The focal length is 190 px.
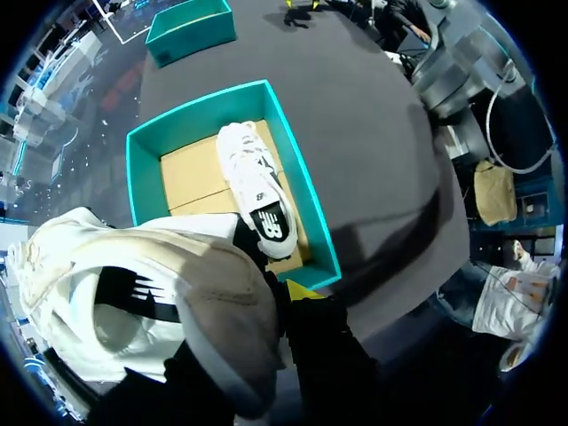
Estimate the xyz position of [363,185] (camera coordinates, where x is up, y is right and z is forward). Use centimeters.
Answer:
(6.6, 20.9, 42.2)

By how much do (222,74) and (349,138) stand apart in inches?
16.24

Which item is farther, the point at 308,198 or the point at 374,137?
the point at 374,137

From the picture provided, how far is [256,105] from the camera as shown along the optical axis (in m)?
0.353

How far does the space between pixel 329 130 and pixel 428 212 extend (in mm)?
378

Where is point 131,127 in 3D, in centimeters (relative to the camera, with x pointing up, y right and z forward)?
(26.3, -45.1, 40.5)

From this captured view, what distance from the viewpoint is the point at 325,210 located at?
411 millimetres

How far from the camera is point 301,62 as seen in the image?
0.450 meters

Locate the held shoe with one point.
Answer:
[177,265]

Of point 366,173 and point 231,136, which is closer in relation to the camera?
point 231,136

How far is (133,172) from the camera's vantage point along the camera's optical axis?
27.1 centimetres

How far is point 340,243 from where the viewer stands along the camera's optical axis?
40.7cm

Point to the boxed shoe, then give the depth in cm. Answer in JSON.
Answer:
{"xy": [252, 177], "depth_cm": 30.9}

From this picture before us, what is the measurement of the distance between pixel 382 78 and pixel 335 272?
0.664 metres

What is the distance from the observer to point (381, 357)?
1110 millimetres

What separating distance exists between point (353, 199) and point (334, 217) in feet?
0.222

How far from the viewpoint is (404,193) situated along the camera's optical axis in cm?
42.6

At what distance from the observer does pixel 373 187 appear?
0.422 meters

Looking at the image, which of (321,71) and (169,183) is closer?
(169,183)
